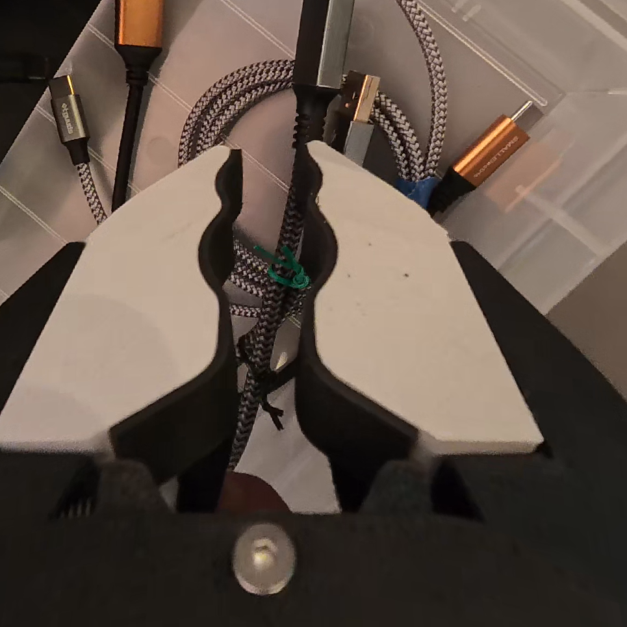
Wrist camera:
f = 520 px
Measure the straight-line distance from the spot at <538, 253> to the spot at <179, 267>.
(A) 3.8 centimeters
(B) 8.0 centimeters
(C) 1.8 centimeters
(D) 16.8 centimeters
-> (B) 8.0 centimeters
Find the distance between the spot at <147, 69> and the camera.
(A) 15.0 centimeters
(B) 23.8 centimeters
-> (A) 15.0 centimeters
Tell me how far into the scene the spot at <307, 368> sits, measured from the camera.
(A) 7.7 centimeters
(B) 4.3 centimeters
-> (A) 7.7 centimeters
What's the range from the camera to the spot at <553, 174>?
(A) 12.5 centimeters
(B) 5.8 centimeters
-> (A) 12.5 centimeters
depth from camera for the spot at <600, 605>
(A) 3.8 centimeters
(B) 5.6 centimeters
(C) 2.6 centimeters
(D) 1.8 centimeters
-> (B) 5.6 centimeters
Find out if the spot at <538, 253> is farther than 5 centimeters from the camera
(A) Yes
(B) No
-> (A) Yes
